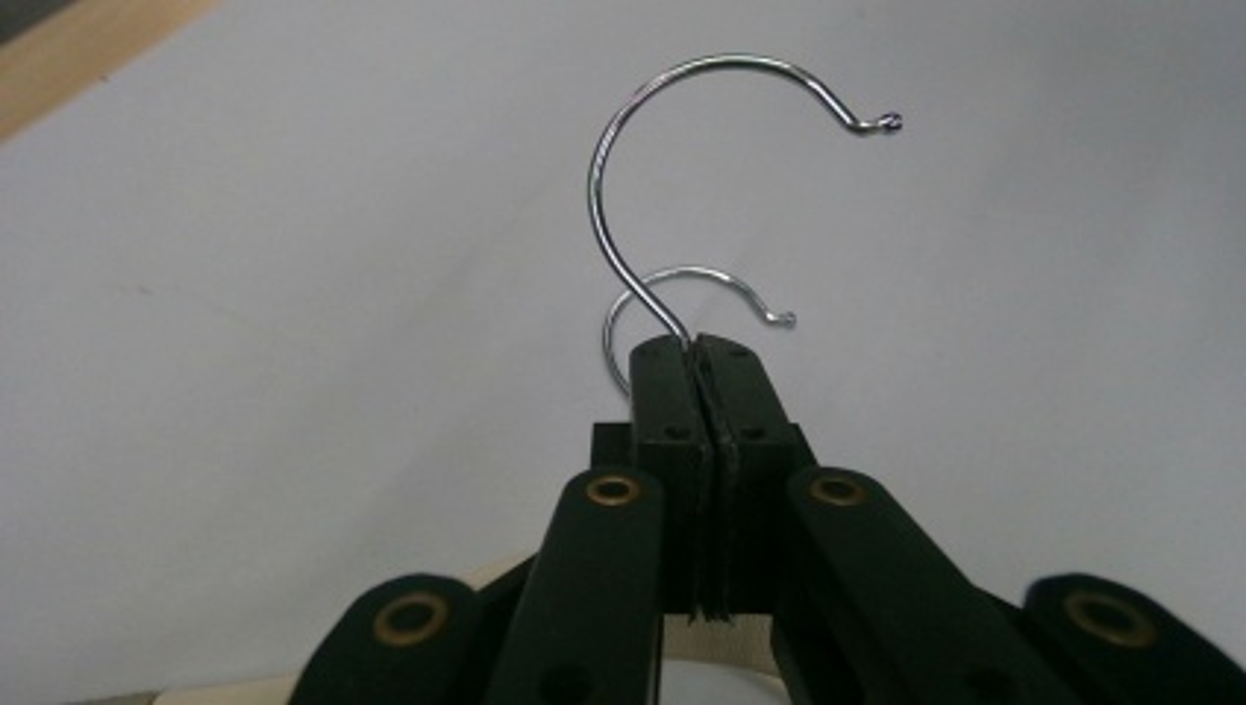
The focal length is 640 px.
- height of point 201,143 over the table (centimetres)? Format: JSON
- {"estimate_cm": 0.0}
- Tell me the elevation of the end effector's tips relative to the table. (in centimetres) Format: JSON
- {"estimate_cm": 5.3}
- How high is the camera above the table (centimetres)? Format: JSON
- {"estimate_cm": 15.7}
